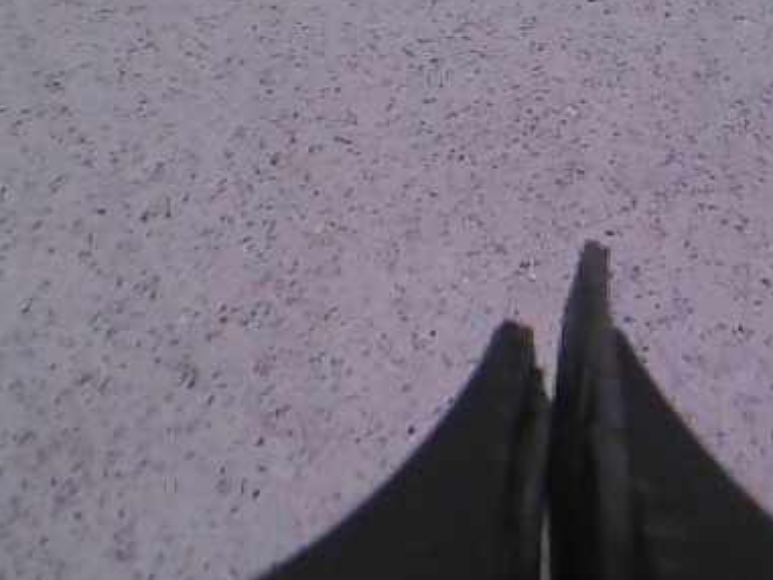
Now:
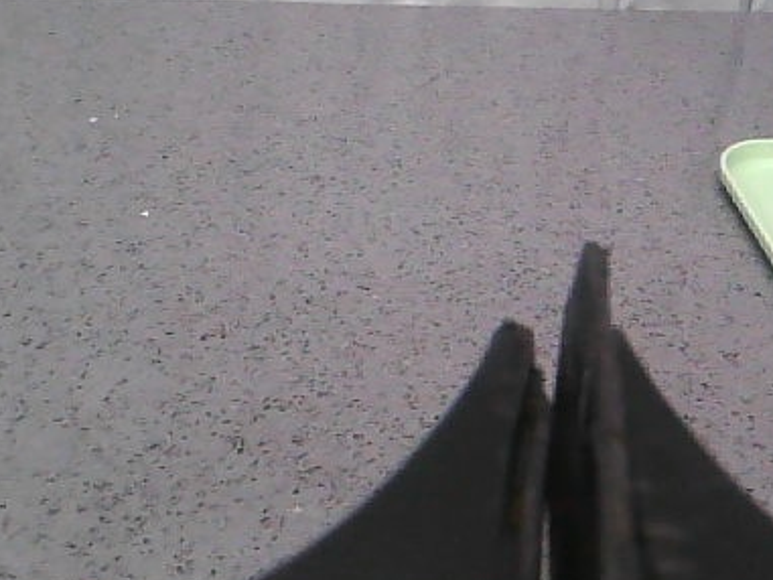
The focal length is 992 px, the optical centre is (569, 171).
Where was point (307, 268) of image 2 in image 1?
[272, 111]
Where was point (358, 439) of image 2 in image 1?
[336, 365]
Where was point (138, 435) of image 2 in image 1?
[66, 362]
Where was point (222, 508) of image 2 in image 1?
[169, 471]
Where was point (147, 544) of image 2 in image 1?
[79, 519]
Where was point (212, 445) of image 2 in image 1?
[156, 376]
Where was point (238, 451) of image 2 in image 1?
[189, 384]
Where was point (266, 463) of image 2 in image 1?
[224, 402]
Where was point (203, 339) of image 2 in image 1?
[144, 220]
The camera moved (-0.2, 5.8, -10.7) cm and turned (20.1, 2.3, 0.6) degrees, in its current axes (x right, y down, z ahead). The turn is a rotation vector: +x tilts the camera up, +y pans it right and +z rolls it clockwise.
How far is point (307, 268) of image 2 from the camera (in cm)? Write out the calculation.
Same point in image 1: (272, 111)
Lens distortion: small
With the camera's turn undone = (272, 111) rotated by (-20.1, -2.3, -0.6) degrees = (215, 473)
Disparity in y = 473 - 268 = 205 px
Pixels from centre = 473 - 171 = 302 px
Depth = (focal length * move down - pixels from centre * move ahead) / disparity = (992 * 5.8 - 302 * (-10.7)) / 205 = (5753.6 - (-3231.4)) / 205 = 8985 / 205 = 43.8 cm
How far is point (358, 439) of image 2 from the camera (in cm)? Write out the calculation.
Same point in image 1: (336, 365)
Lens distortion: small
With the camera's turn undone = (336, 365) rotated by (-20.1, -2.3, -0.6) degrees = (259, 779)
Disparity in y = 779 - 439 = 340 px
Pixels from centre = 779 - 171 = 608 px
Depth = (focal length * move down - pixels from centre * move ahead) / disparity = (992 * 5.8 - 608 * (-10.7)) / 340 = (5753.6 - (-6505.6)) / 340 = 12259.2 / 340 = 36.1 cm
